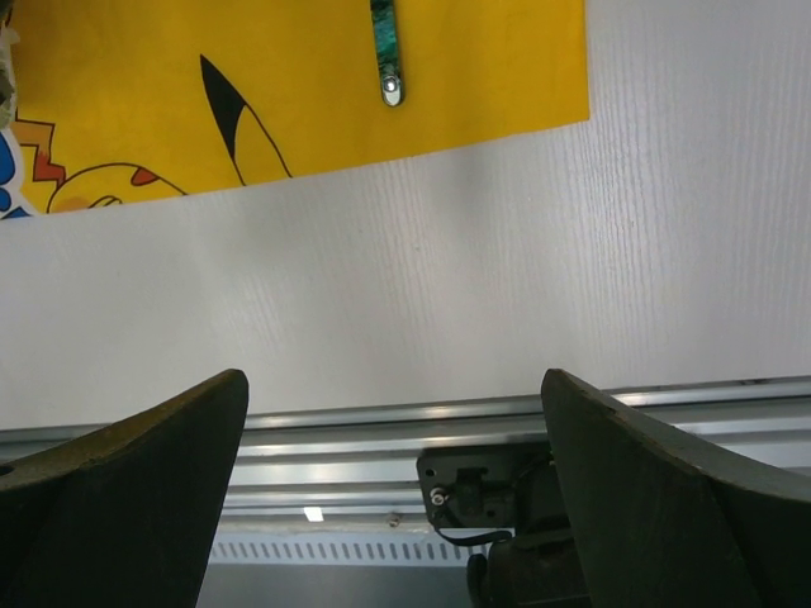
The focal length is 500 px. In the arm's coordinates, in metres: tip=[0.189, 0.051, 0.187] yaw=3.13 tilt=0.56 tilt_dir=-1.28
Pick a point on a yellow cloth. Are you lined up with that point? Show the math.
Yellow cloth: pixel (114, 127)
Spot straight below the gripper: (447, 247)
Gap right in the image ≈ -0.219 m
Gap up in the image ≈ 0.069 m
Image right, in the arm's axes = (cos(yaw), sin(yaw)) = (cos(3.13), sin(3.13)) = (-1.000, 0.012)
Image up, in the arm's axes = (-sin(yaw), cos(yaw)) = (-0.012, -1.000)
Move = gap right × image right + gap up × image up = -0.219 × (-1.000, 0.012) + 0.069 × (-0.012, -1.000) = (0.218, -0.072) m
New position = tip + move = (0.189, 0.051) + (0.218, -0.072) = (0.407, -0.021) m
Length of the move = √(0.218² + (-0.072)²) = 0.230 m
Lined up (within 0.02 m)? 0.230 ≥ 0.02, so no
